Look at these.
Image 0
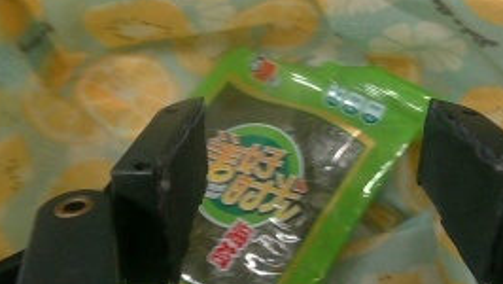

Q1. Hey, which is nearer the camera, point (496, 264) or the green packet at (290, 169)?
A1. point (496, 264)

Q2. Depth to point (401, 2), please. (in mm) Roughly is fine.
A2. 145

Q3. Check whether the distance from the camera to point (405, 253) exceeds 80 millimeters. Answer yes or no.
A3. Yes

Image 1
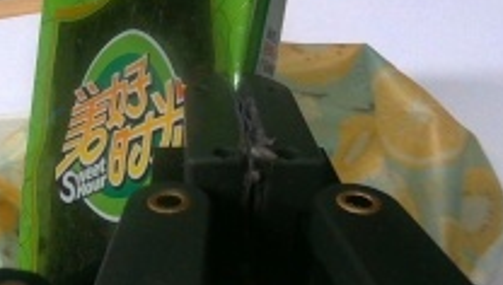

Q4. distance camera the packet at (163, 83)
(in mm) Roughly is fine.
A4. 133

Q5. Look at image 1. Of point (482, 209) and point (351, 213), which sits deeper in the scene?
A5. point (482, 209)

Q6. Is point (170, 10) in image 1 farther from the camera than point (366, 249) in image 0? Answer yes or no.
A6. No

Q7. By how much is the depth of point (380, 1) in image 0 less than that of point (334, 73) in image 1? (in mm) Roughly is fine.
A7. 118

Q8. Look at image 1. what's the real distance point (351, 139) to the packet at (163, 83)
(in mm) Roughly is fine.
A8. 189

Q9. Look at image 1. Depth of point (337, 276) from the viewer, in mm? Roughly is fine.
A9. 68

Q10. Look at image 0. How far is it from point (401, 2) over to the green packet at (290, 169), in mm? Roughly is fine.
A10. 81

